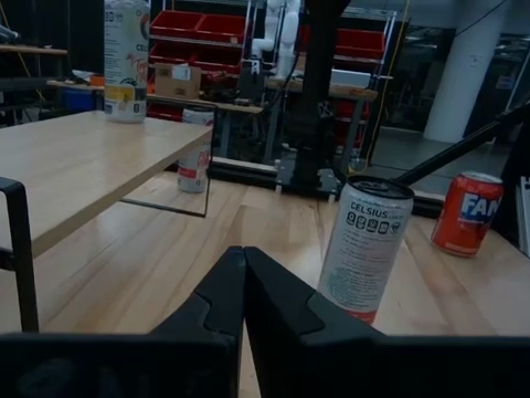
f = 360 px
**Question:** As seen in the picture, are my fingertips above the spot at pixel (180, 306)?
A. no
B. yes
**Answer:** B.

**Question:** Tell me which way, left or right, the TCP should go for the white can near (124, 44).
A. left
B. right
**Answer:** A.

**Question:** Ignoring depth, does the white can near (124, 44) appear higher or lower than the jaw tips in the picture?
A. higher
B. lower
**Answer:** A.

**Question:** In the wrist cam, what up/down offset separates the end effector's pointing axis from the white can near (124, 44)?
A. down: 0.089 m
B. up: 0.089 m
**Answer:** B.

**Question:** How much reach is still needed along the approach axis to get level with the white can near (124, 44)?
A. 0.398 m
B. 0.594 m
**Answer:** A.

